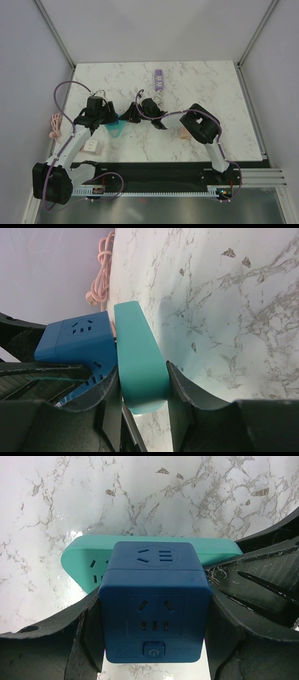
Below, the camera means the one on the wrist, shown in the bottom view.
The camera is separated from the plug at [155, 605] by 0.114 m.
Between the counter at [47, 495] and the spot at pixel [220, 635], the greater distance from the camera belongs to the counter at [47, 495].
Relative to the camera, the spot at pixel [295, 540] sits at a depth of 0.144 m.
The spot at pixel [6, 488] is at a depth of 0.212 m.
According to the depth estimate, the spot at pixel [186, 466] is 0.237 m from the camera.
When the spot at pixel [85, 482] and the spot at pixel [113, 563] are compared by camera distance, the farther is the spot at pixel [85, 482].
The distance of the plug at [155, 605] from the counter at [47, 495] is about 0.176 m.
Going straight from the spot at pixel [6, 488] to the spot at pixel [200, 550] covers 0.195 m.
